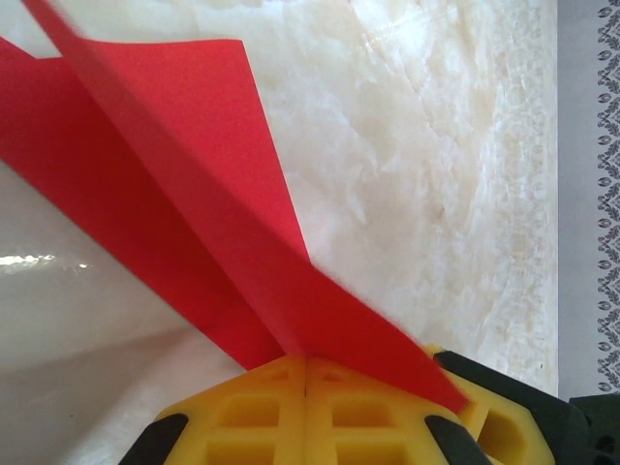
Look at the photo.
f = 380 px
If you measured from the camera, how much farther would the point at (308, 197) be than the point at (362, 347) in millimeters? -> roughly 59 millimeters
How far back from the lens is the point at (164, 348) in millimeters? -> roughly 100 millimeters
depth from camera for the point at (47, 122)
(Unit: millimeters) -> roughly 79 millimeters
